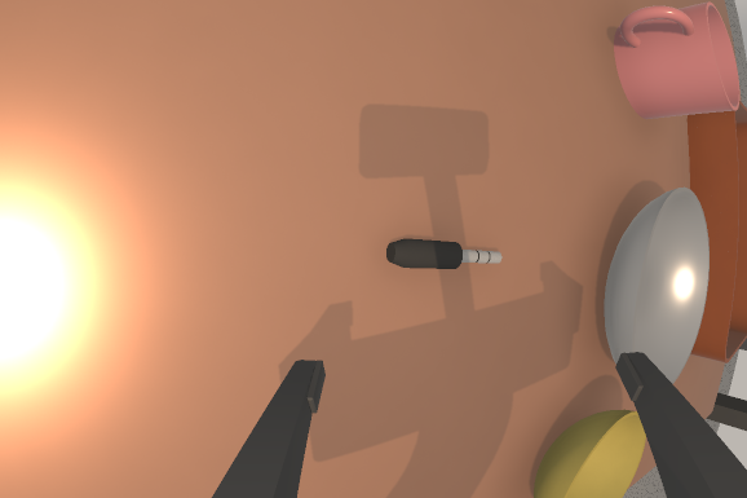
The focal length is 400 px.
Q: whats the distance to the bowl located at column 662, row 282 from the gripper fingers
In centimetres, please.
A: From the end effector fingertips to the bowl located at column 662, row 282 it is 29.0cm.
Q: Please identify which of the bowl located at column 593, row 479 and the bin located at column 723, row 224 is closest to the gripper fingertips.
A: Relative to the fingertips, the closer of the bowl located at column 593, row 479 and the bin located at column 723, row 224 is the bowl.
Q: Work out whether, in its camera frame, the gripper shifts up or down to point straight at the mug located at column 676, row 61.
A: To point right at the mug located at column 676, row 61, the image-frame shift for the gripper is up.
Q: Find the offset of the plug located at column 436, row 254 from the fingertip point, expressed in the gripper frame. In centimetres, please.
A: To bring the fingertips to the plug located at column 436, row 254, the gripper must move 1.1cm to the left, 0.3cm up and 6.7cm forward.
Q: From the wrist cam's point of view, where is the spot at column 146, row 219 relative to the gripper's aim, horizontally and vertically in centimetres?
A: To center the spot at column 146, row 219 on the tool axis, the gripper moves 12.1cm to the left and 4.0cm up.
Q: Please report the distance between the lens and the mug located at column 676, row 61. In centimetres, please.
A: The mug located at column 676, row 61 sits 22.9cm from the camera.
